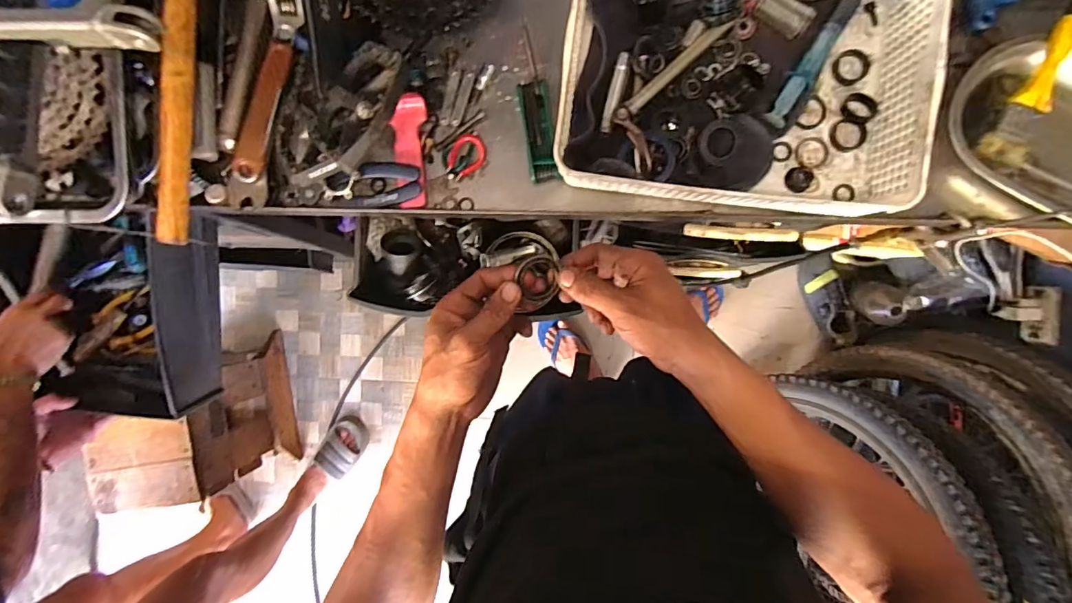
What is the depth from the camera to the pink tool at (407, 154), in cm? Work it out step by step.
Opposite edges: (408, 92), (407, 208)
Physical size parallel to the image plane ≈ 12.8 cm
Size in pixels = √((408 − 407)² + (208 − 92)²) = 116 px
Focal length ≈ 480 px
Depth = focal length × physical size ÷ size in pixels = 480 × 12.8 ÷ 116 = 53.0 cm
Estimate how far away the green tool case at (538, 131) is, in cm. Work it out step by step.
Opposite edges: (530, 81), (547, 181)
Physical size parallel to the image plane ≈ 10.9 cm
Size in pixels = √((547 − 530)² + (181 − 81)²) = 101 px
Depth = focal length × physical size ÷ size in pixels = 480 × 10.9 ÷ 101 = 51.8 cm
